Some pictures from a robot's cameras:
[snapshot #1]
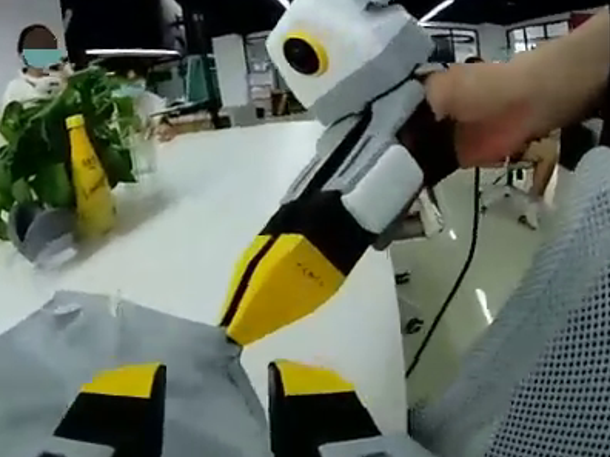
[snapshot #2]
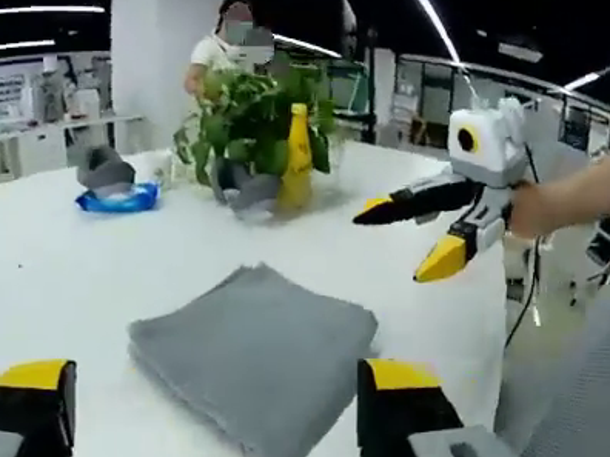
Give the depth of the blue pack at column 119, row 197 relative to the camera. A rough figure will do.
~57 cm
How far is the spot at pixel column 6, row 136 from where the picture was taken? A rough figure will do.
~165 cm
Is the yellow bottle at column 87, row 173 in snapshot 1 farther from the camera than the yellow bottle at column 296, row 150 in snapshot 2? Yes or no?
no
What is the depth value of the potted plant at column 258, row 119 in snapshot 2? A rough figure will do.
~63 cm
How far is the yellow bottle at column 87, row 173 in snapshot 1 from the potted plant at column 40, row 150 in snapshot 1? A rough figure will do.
~9 cm
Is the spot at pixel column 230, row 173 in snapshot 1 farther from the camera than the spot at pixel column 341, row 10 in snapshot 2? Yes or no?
no
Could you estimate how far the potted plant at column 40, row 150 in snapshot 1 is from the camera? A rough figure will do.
~38 cm
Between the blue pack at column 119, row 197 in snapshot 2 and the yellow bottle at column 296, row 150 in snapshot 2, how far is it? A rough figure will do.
~37 cm
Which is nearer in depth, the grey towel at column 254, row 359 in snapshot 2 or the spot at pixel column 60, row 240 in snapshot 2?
the grey towel at column 254, row 359 in snapshot 2
